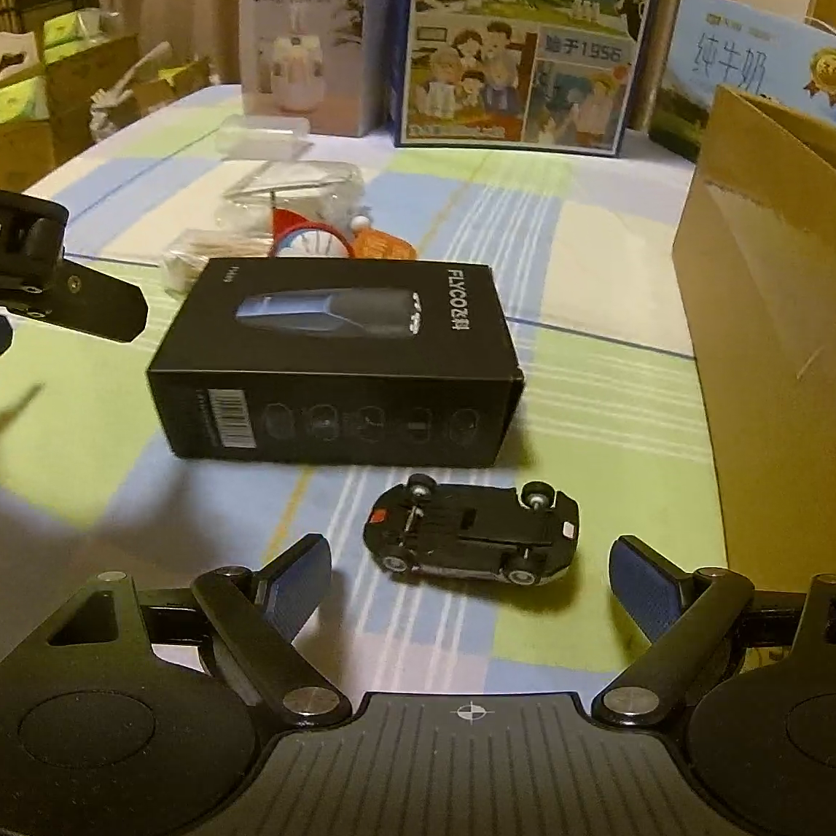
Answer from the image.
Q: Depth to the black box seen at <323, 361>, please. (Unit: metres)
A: about 0.170 m
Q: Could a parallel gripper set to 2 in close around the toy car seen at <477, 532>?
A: yes
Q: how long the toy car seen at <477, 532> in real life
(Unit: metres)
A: about 0.062 m
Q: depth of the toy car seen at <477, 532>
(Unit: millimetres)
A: about 150 mm
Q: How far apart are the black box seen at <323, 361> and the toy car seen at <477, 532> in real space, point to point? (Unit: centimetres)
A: about 7.2 cm
